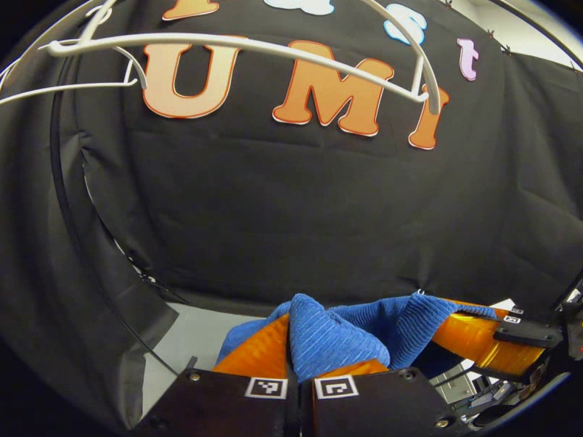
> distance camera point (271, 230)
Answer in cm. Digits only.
83.4
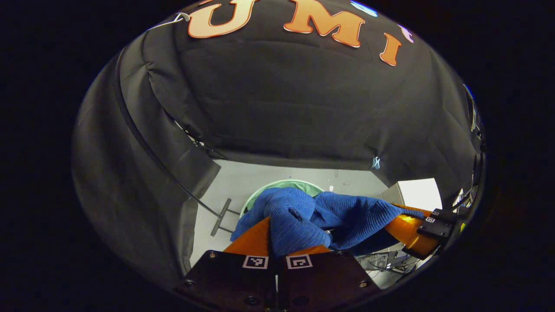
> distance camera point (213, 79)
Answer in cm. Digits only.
49.5
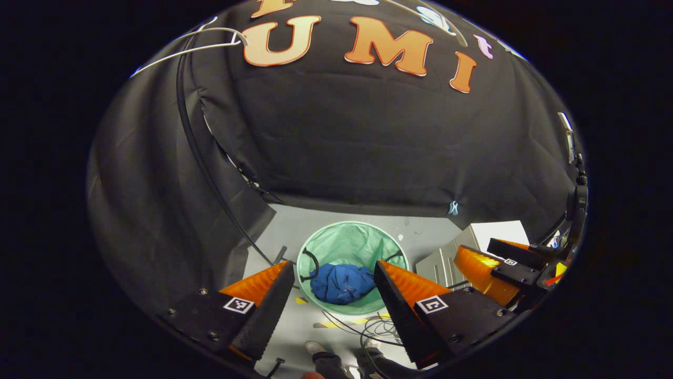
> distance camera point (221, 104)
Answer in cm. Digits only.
49.9
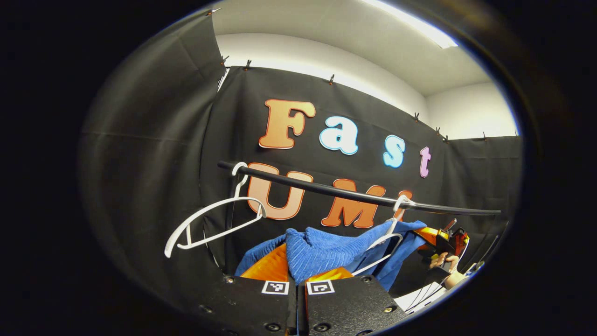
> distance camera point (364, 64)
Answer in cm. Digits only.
104.5
